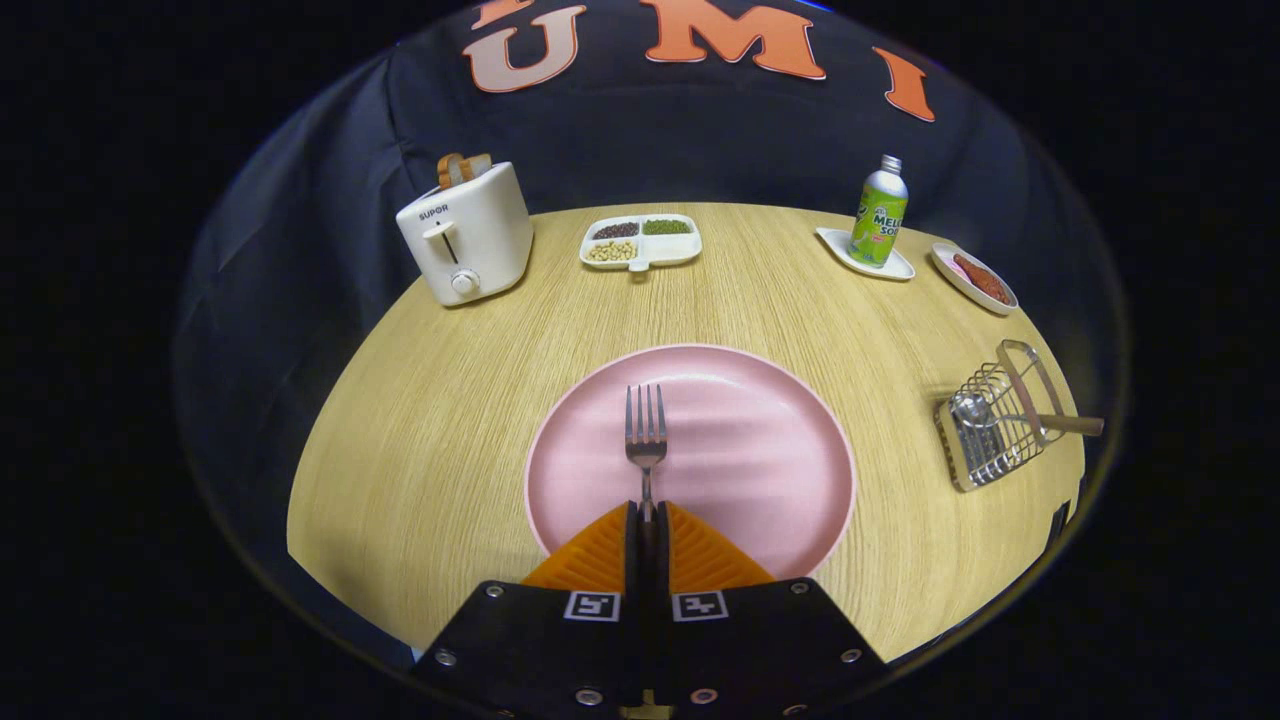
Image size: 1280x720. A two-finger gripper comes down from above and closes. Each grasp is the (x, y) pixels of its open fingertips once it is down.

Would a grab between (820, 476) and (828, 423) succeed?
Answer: No

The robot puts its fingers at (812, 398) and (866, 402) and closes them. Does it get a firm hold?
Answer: No

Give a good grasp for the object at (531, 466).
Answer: [[690, 341], [691, 384]]

